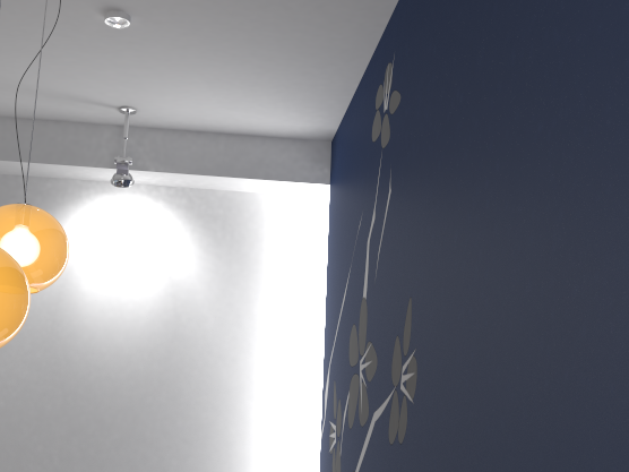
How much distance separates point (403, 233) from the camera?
434 centimetres

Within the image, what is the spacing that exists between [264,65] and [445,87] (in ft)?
6.43

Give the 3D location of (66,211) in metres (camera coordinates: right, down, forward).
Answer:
(-1.68, -0.17, 6.68)

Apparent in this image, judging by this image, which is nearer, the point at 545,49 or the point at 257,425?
the point at 545,49

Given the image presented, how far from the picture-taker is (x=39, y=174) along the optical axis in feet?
21.9

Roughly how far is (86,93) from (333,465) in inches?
105

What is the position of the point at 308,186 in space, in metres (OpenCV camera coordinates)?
(-0.04, -0.33, 6.71)

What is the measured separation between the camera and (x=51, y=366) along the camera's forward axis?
6416 millimetres

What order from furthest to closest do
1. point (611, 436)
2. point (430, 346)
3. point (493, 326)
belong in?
point (430, 346) → point (493, 326) → point (611, 436)

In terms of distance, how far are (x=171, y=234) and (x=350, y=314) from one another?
1740 millimetres

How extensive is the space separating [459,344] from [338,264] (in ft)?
8.90

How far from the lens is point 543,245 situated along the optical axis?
266cm

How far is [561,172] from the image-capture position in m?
2.58

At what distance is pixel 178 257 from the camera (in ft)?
22.0

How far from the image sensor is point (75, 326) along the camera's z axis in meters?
6.50

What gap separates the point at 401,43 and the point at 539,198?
2.12 m

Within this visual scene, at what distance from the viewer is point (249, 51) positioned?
5.40 metres

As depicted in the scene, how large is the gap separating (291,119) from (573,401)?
13.8 ft

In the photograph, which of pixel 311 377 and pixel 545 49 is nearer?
pixel 545 49

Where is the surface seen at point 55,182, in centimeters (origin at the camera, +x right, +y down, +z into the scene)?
(-176, -36, 671)

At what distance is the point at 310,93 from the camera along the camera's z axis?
5.94m

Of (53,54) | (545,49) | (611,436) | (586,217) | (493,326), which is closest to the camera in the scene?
(611,436)

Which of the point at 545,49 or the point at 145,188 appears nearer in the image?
the point at 545,49
